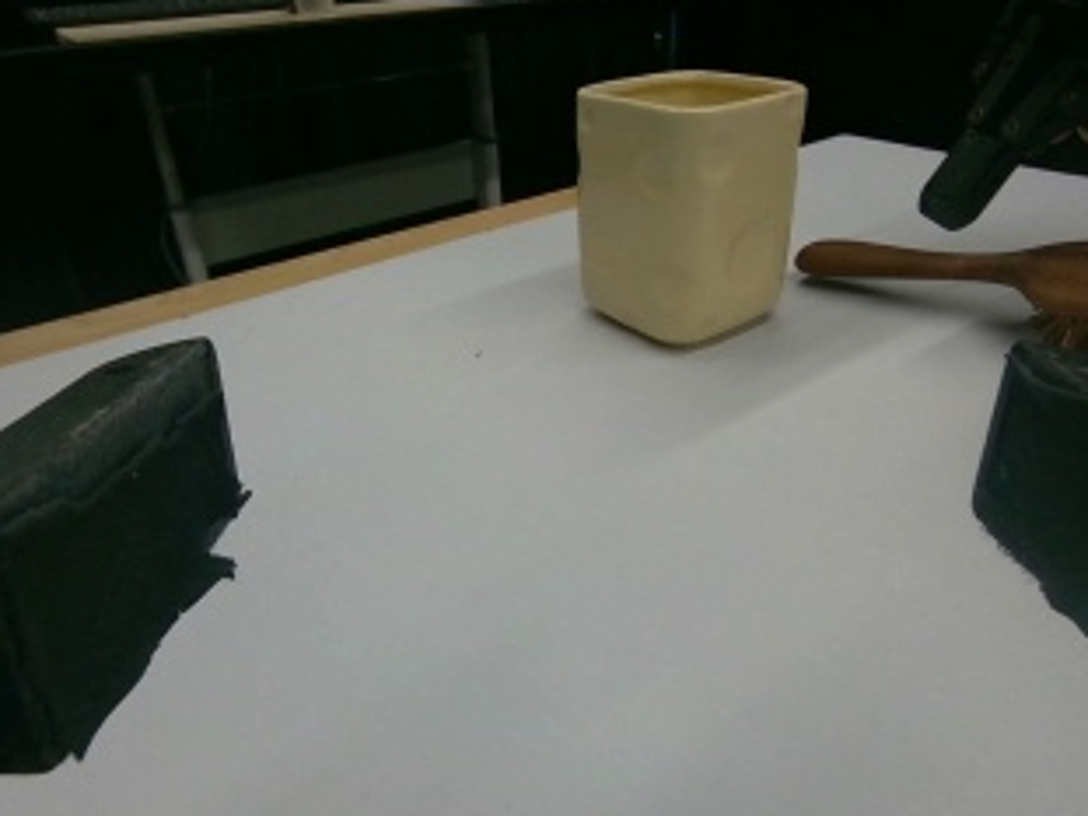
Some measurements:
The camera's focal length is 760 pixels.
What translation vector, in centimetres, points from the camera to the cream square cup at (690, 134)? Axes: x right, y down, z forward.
(5.6, -10.3, 30.0)

